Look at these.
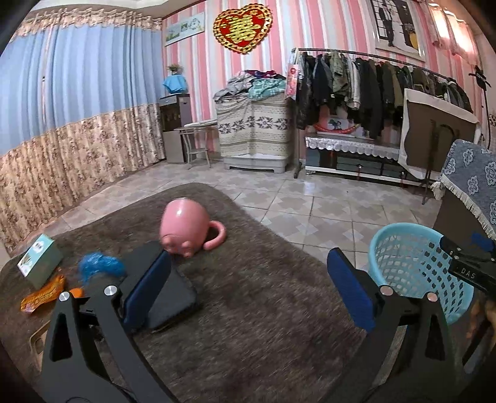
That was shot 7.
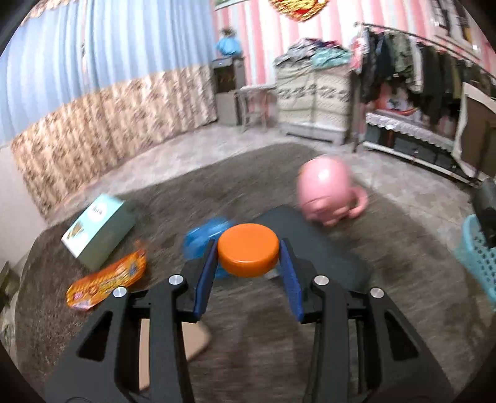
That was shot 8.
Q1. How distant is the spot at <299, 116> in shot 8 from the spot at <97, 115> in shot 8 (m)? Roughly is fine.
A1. 2.2

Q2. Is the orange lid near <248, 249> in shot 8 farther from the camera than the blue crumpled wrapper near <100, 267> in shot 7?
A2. No.

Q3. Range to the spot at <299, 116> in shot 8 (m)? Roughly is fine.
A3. 1.8

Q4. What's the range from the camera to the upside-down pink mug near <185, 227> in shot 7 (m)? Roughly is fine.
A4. 0.3

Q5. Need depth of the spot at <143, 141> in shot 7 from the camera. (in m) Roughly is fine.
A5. 2.4

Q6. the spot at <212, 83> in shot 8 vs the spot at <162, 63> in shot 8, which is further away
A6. spot at <212, 83> in shot 8

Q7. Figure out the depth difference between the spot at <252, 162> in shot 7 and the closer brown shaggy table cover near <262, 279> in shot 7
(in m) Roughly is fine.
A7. 1.8

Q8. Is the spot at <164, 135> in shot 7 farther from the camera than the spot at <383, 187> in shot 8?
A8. Yes.

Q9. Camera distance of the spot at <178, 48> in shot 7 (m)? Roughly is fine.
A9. 2.2

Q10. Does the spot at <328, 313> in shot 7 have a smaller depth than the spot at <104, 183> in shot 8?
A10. Yes.

